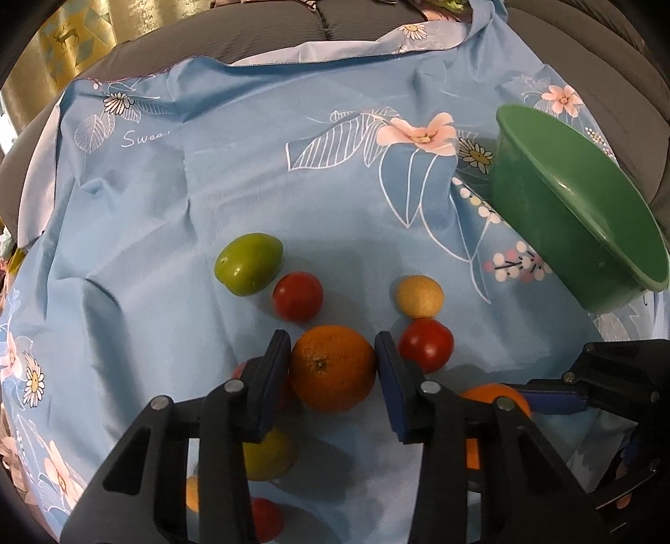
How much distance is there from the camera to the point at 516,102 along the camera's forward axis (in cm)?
35.7

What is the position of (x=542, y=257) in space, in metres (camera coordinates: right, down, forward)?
(0.131, -0.010, 0.123)

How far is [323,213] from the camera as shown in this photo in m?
0.182

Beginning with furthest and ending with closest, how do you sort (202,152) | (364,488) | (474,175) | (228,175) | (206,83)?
1. (206,83)
2. (202,152)
3. (474,175)
4. (228,175)
5. (364,488)

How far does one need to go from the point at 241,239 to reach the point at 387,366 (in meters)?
0.105

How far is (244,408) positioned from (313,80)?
43.7cm

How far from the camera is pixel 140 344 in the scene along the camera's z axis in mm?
134

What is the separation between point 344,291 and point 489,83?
24.30 inches

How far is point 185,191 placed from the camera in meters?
0.179

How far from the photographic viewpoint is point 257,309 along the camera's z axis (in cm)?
15.1

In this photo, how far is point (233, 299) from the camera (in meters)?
0.154

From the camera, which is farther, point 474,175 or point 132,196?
point 474,175

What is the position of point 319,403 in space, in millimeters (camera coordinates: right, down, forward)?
(-7, 57, 102)

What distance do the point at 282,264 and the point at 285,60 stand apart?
0.388m

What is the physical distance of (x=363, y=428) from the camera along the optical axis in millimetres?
114

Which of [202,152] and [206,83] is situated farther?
[206,83]

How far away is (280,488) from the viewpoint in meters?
0.098
